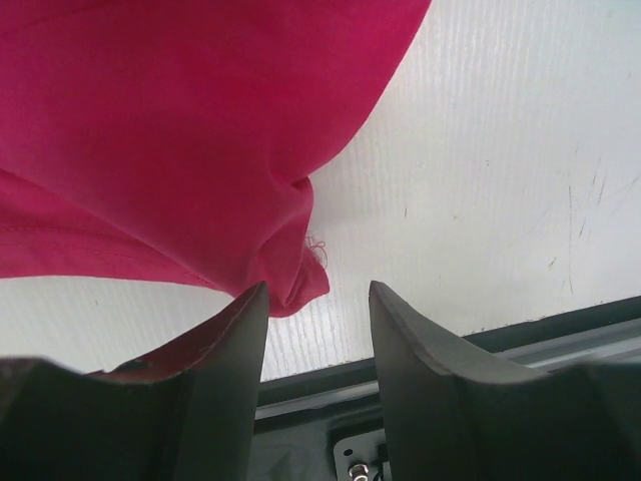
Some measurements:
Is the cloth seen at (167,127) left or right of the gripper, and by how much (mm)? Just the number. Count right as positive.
-56

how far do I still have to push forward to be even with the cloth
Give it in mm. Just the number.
42

